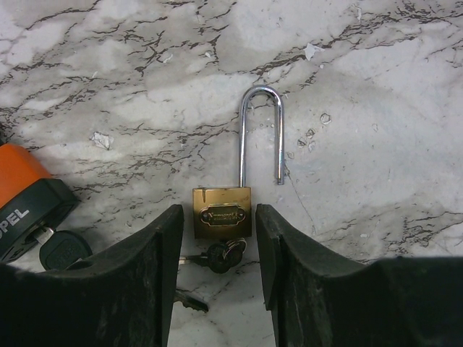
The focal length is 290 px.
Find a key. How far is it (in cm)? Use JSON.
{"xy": [63, 247], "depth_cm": 13.7}
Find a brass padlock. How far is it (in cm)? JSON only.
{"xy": [222, 217], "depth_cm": 14.9}
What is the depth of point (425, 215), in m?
0.159
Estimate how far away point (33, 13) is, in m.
0.148
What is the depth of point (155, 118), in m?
0.152
